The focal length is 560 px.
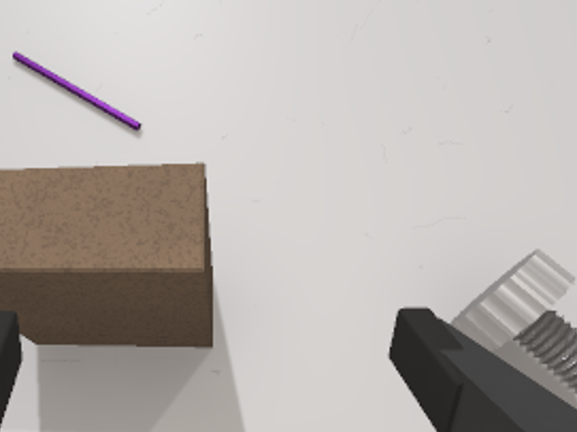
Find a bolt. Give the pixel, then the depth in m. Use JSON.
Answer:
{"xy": [556, 341], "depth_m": 0.205}

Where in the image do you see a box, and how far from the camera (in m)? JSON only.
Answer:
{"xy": [81, 252], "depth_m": 0.131}

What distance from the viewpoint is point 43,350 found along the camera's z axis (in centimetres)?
20.8

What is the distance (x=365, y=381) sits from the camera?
0.716 ft

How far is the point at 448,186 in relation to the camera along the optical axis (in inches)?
10.06

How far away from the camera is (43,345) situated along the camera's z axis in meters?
0.208
